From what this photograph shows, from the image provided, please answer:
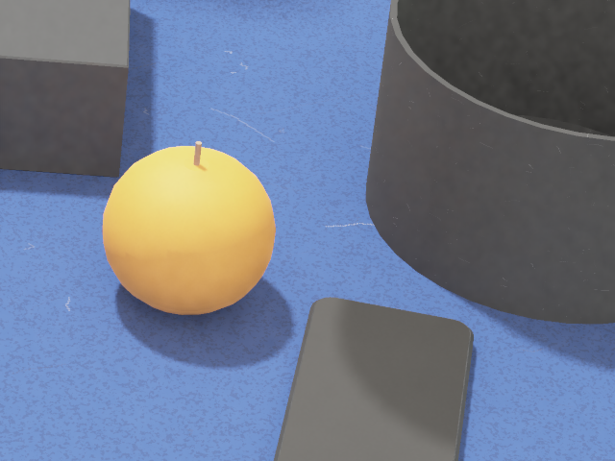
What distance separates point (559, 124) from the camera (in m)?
1.025

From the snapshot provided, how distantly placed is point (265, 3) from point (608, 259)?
0.966ft

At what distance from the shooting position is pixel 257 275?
851mm

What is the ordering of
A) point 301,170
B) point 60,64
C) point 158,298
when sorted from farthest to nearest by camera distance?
point 301,170 → point 60,64 → point 158,298

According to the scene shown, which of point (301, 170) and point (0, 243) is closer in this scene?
point (0, 243)

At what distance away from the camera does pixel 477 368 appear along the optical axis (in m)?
0.864

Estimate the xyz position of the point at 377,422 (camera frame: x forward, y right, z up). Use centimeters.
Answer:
(81.5, 2.7, -7.5)

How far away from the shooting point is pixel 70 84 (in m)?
0.916

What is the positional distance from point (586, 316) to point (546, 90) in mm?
162

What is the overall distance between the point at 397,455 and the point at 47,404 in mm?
137

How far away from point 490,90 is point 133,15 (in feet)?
0.623

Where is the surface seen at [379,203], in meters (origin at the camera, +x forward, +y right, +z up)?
(0.931, 0.032, 0.012)

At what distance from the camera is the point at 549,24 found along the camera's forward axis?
1000mm

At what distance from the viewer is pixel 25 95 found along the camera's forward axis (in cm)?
91.8

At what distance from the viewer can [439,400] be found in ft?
2.724

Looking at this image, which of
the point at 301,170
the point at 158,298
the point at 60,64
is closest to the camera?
the point at 158,298

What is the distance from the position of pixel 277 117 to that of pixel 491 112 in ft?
0.588

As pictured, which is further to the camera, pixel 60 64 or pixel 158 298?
pixel 60 64

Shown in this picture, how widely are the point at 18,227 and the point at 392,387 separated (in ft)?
0.609

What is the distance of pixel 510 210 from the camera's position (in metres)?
0.869

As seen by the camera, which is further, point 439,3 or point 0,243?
point 439,3

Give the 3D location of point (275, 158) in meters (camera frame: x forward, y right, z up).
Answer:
(0.975, -0.015, 0.033)

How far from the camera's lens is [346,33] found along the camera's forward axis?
1081 mm
